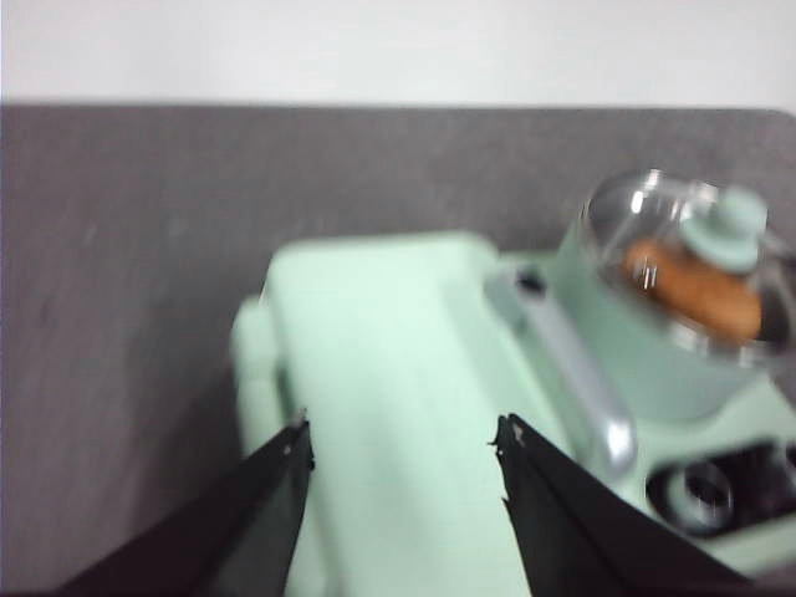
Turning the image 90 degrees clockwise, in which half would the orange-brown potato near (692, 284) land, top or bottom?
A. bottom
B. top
A
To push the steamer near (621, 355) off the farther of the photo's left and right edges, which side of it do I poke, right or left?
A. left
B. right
B
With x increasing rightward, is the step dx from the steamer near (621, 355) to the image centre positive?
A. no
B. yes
A
